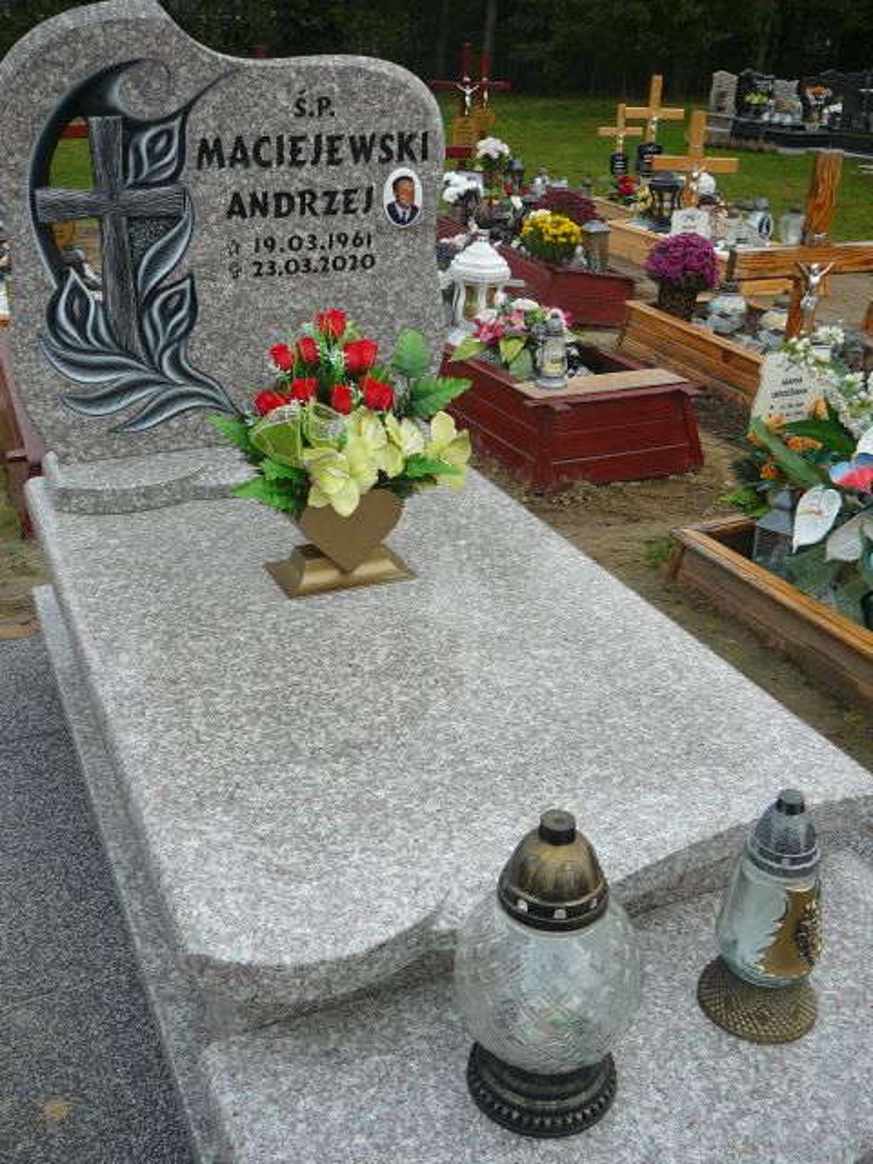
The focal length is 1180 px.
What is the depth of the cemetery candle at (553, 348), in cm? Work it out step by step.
Endpoints: (551, 309), (551, 389)
Real span ≈ 28.1 cm
Span in the image = 389 - 309 = 80 px
Depth = focal length · real span / span in the image = 1180 · 28.1 / 80 = 414.5 cm
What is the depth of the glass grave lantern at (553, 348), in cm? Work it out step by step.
Endpoints: (551, 309), (551, 389)
Real span ≈ 28.2 cm
Span in the image = 389 - 309 = 80 px
Depth = focal length · real span / span in the image = 1180 · 28.2 / 80 = 415.9 cm
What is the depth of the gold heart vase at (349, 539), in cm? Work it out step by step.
Endpoints: (268, 572), (394, 551)
Real span ≈ 23.4 cm
Span in the image = √((394 - 268)² + (572 - 551)²) = 128 px
Depth = focal length · real span / span in the image = 1180 · 23.4 / 128 = 215.7 cm
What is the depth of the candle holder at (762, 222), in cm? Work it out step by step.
Endpoints: (758, 197), (764, 241)
Real span ≈ 28.3 cm
Span in the image = √((764 - 758)² + (241 - 197)²) = 44 px
Depth = focal length · real span / span in the image = 1180 · 28.3 / 44 = 759.0 cm
